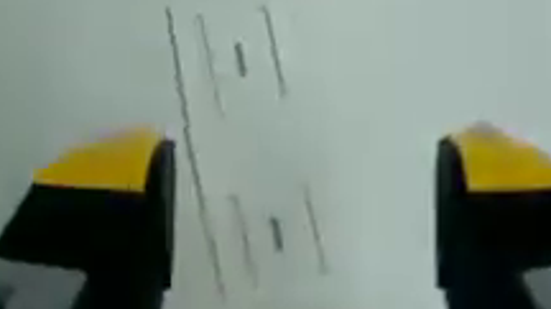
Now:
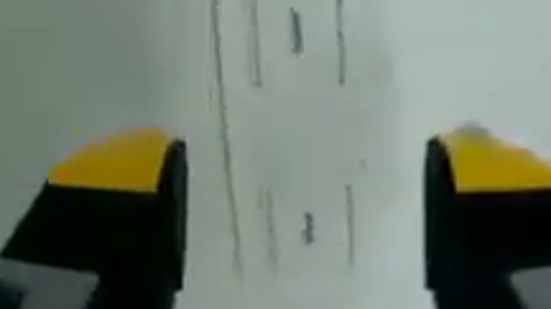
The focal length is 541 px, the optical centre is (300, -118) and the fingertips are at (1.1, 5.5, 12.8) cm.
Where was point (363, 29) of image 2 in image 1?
[296, 56]
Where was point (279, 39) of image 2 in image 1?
[227, 67]
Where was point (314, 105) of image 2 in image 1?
[263, 122]
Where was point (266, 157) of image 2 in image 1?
[229, 169]
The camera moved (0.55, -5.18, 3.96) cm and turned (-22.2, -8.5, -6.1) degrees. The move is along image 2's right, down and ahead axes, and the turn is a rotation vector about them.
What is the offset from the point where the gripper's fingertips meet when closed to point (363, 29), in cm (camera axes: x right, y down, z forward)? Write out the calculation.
Match in image 1: (296, 56)
Lens distortion: small
Without the rotation = (296, 56) rotated by (22.2, 8.5, 6.1) degrees = (369, -156)
Shift in y = -156 - 29 = -185 px
Pixels from centre = -156 - (-118) = -38 px
Depth = (focal length * move down - pixels from centre * move ahead) / shift = (541 * (-5.18) - (-38) * 3.96) / (-185) = (-2802.38 - (-150.48)) / (-185) = -2651.9 / (-185) = 14.3 cm
Right of the camera = (x - centre x) * depth / focal length = (363 - 300) * 14.3 / 541 = 1.7 cm
Down from the camera = (y - centre y) * depth / focal length = (29 - (-118)) * 14.3 / 541 = 3.9 cm
From the fingertips = (right, down, depth) - fingertips = (1.7, 3.9, 14.3) - (1.1, 5.5, 12.8) = (0.6, -1.6, 1.5) cm
Would closing now pinch that exact spot? no
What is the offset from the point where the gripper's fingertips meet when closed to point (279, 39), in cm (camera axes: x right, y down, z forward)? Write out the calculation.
Match in image 1: (227, 67)
Lens distortion: small
Without the rotation = (227, 67) rotated by (22.2, 8.5, 6.1) degrees = (303, -154)
Shift in y = -154 - 39 = -193 px
Pixels from centre = -154 - (-118) = -36 px
Depth = (focal length * move down - pixels from centre * move ahead) / shift = (541 * (-5.18) - (-36) * 3.96) / (-193) = (-2802.38 - (-142.56)) / (-193) = -2659.82 / (-193) = 13.8 cm
Right of the camera = (x - centre x) * depth / focal length = (279 - 300) * 13.8 / 541 = -0.5 cm
Down from the camera = (y - centre y) * depth / focal length = (39 - (-118)) * 13.8 / 541 = 4.0 cm
From the fingertips = (right, down, depth) - fingertips = (-0.5, 4.0, 13.8) - (1.1, 5.5, 12.8) = (-1.6, -1.5, 1.0) cm
Would closing now pinch that exact spot? maybe
